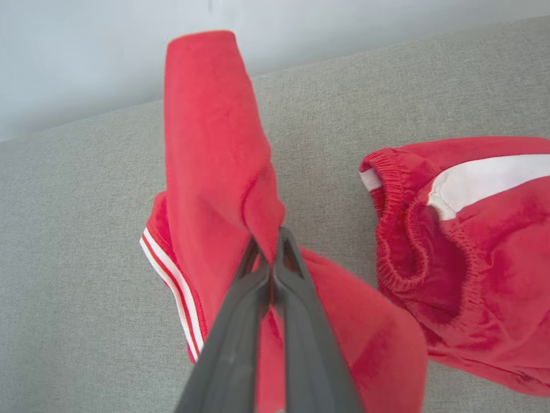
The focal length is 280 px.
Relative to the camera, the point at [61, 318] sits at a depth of 11.2 inches.
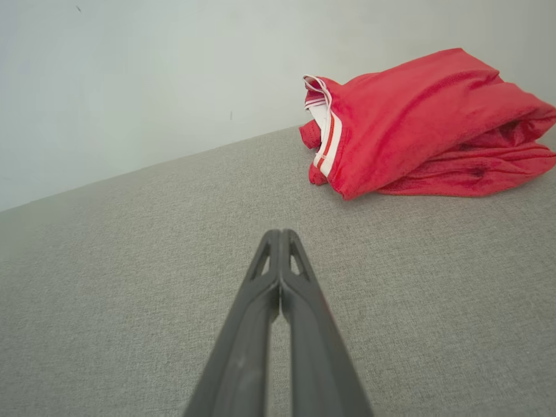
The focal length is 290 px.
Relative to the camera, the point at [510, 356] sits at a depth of 5.8 inches.
